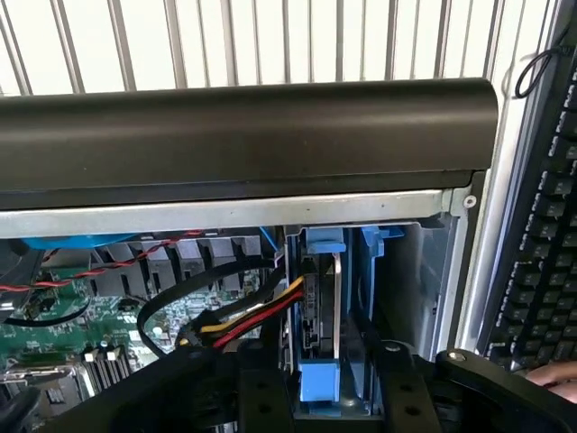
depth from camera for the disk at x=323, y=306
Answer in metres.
Around 0.17 metres.

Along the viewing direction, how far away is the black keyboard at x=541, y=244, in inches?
Around 12 inches.

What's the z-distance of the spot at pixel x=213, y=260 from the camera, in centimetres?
Around 22 centimetres.

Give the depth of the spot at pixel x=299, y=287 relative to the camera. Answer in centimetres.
Around 16 centimetres.

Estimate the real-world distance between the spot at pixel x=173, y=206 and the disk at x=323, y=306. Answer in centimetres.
Around 9 centimetres.

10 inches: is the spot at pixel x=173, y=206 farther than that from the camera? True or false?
False.

